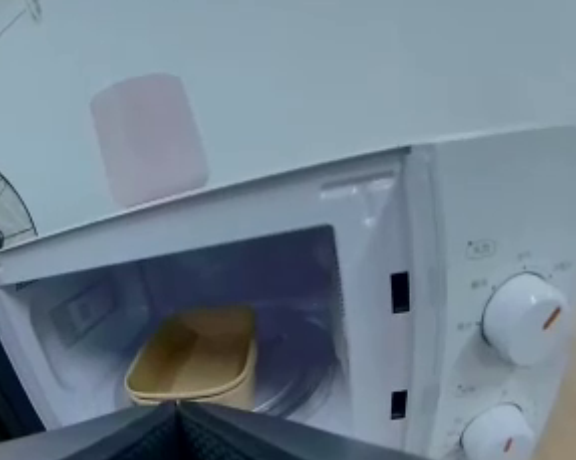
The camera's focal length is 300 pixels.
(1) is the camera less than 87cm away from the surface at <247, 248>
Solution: yes
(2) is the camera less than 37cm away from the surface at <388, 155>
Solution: yes
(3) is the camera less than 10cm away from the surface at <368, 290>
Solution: no
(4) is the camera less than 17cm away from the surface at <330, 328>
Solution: no
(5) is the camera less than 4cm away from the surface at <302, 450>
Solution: no
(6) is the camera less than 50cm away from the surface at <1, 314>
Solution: yes
